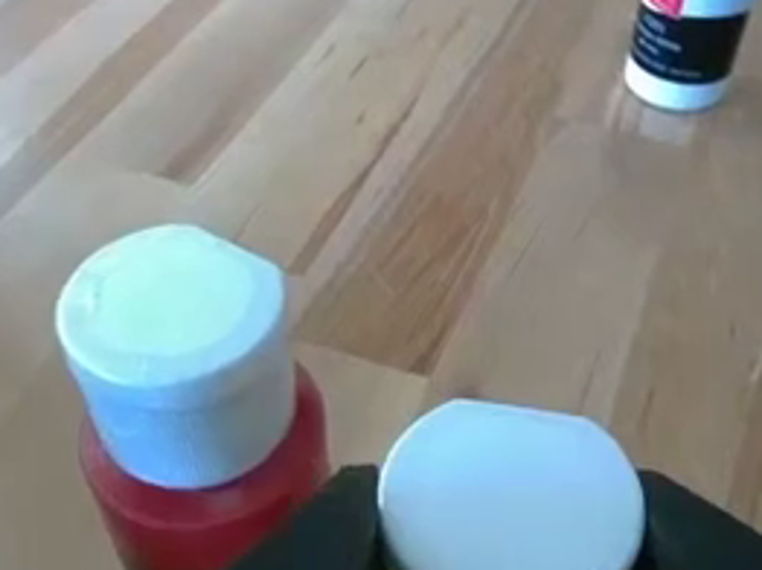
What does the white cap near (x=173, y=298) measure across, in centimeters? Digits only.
2.4
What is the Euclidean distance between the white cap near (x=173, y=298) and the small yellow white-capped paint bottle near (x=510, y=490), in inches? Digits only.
1.8
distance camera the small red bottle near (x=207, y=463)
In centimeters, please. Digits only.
11.6
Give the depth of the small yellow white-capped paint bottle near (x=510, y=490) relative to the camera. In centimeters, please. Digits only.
9.4
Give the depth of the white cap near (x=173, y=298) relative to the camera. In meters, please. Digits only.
0.110
